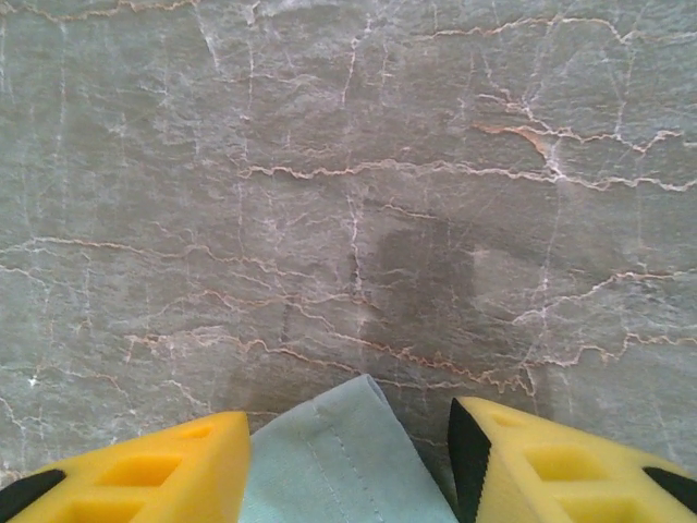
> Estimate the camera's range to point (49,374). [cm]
10.8
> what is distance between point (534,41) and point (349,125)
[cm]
4.4
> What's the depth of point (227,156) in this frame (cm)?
10.2
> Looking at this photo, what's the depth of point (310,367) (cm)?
9.8
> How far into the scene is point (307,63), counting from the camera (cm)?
10.0
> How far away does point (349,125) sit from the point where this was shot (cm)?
9.8
